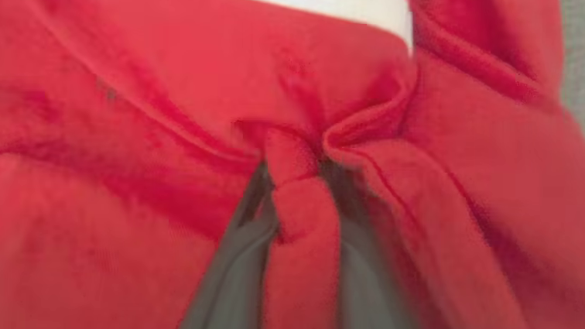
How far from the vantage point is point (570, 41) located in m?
0.10

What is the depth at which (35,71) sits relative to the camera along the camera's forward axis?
13.4 cm

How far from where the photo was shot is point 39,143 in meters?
0.13

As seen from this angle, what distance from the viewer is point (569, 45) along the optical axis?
0.10m

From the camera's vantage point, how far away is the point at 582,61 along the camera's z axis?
0.10 metres

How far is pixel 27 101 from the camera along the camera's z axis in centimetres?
13.4

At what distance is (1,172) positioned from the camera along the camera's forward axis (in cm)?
13.2

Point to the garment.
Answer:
[131,107]
